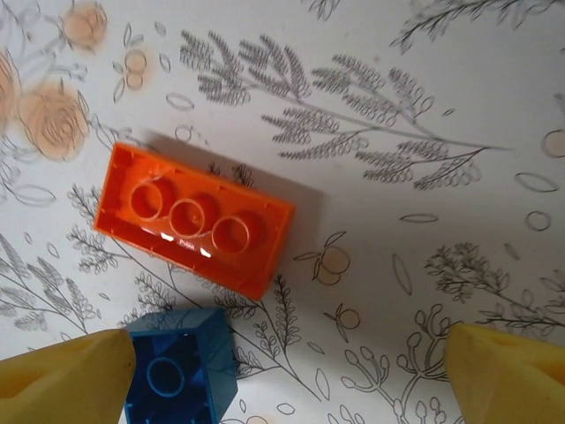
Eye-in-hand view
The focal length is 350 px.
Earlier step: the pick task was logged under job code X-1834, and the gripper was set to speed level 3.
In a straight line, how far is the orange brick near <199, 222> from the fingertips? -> That's about 51mm.
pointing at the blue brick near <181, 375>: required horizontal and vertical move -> About 33mm left and 19mm down.
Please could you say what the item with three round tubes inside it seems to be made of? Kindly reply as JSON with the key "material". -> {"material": "plastic"}
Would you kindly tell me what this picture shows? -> The picture shows an orange toy brick lying with its hollow underside up and a blue toy brick near it, on a botanical-patterned surface, with yellowish gripper fingers at the lower corners.
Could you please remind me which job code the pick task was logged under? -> Job code X-1834
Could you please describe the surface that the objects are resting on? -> They are resting on a pale surface printed with dark line drawings of leafy sprigs and some orange-tinted flowers and berries.
